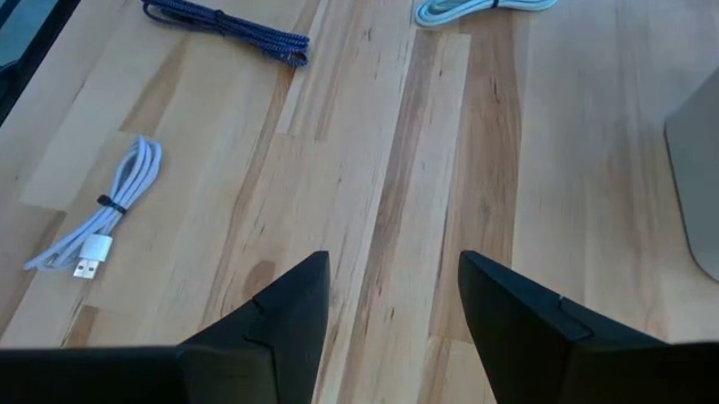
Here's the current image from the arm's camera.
**Question:** From the USB plug at pixel [95, 248], how far is point [280, 356], in inches?
**Answer:** 9.6

**Question:** From the camera, how far is point [205, 221], in inches?
**Answer:** 10.1

**Question:** What depth does the camera see the USB plug at pixel [95, 248] at, in inches?
**Answer:** 9.7

**Question:** how far point [643, 216] from point [651, 55]
Answer in inches.
**Answer:** 5.3

**Question:** I need to know which is nearer the camera, point [643, 216] or point [184, 191].
**Answer:** point [643, 216]

**Question:** Given point [122, 337] and point [651, 55], return the one closer to the camera.
**Answer:** point [122, 337]

**Question:** How far away does point [387, 100] sit from the point where this was shot, in inches?
**Answer:** 11.0

